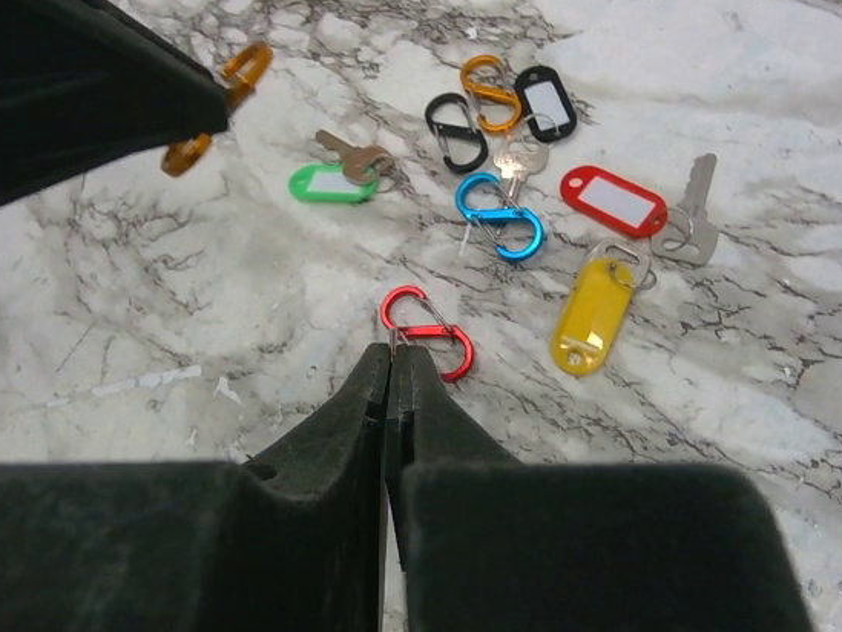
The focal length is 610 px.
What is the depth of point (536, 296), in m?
0.25
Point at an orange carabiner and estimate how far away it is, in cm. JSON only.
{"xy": [479, 91], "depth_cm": 30.0}
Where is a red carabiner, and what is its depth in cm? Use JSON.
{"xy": [411, 332], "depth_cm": 25.7}
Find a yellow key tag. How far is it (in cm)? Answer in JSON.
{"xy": [595, 310], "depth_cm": 23.7}
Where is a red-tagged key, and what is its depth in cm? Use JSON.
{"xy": [592, 190], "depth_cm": 26.3}
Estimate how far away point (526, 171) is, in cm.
27.7
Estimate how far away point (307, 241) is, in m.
0.30
